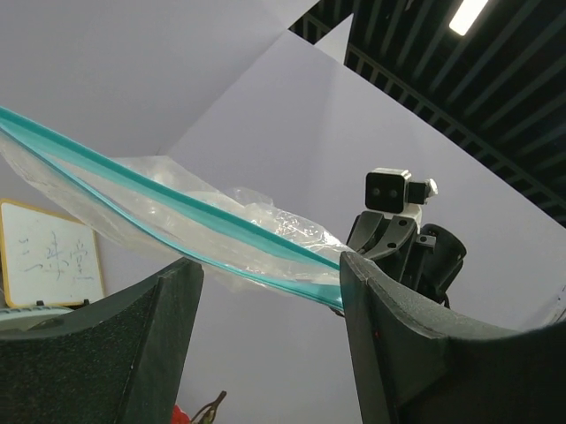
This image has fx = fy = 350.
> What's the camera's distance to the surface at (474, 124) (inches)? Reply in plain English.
In camera coordinates, the surface at (474, 124) has a depth of 131.6 in.
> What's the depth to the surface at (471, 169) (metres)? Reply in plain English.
The surface at (471, 169) sits 0.914 m from the camera.
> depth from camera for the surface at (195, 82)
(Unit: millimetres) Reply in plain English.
The camera sees the surface at (195, 82) at a depth of 872 mm.
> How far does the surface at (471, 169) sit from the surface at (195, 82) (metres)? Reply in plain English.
The vector from the surface at (195, 82) to the surface at (471, 169) has a length of 0.753 m.
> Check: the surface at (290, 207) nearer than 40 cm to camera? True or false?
False.
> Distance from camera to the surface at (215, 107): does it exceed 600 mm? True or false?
True.
